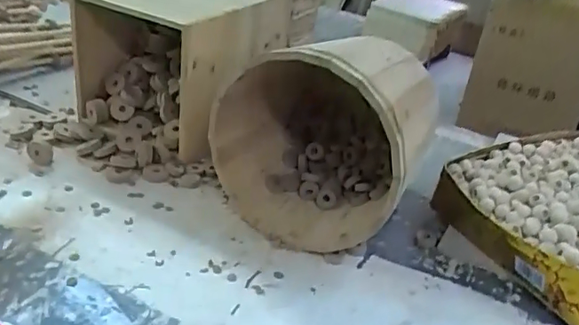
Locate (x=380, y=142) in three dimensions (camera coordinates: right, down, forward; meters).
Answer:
(0.124, -0.027, 0.737)

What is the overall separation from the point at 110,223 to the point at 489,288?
1.466ft

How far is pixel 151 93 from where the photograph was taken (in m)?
0.83

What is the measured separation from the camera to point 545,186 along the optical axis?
2.156 ft

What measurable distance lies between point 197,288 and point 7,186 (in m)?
0.30

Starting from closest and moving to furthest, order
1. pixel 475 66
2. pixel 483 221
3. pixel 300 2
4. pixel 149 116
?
1. pixel 483 221
2. pixel 149 116
3. pixel 300 2
4. pixel 475 66

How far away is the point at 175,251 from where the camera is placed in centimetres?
60.1

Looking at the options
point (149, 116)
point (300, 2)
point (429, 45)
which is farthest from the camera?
point (429, 45)

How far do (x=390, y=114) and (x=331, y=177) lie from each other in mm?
221

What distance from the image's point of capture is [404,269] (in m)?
0.61

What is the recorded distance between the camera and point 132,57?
2.690 ft

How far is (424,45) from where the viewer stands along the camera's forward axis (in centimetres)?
247.0

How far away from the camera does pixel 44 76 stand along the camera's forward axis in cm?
97.6

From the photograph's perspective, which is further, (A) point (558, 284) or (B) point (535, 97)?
(B) point (535, 97)

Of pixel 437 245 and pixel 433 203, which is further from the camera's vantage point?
pixel 433 203

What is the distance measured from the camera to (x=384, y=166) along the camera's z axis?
691 millimetres

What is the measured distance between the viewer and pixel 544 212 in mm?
612

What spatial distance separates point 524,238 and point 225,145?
35.0cm

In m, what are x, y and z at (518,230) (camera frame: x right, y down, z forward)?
(0.243, 0.072, 0.574)

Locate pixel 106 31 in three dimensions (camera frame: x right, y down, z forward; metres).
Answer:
(-0.267, -0.191, 0.788)

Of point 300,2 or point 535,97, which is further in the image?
point 535,97

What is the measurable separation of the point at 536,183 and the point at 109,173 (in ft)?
1.81

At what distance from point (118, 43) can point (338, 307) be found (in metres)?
0.50
